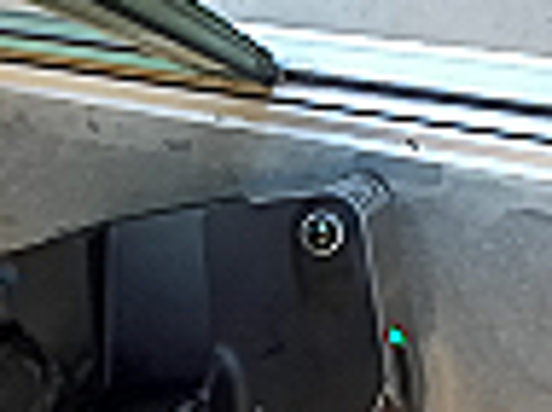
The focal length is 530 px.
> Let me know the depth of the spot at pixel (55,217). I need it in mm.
1130
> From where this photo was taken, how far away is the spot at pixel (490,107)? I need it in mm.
832
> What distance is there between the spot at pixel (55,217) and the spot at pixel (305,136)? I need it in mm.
543
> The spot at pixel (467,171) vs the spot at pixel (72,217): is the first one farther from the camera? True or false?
false
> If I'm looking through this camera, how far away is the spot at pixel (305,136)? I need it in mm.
949
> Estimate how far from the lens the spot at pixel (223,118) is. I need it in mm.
994
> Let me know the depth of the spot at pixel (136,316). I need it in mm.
840
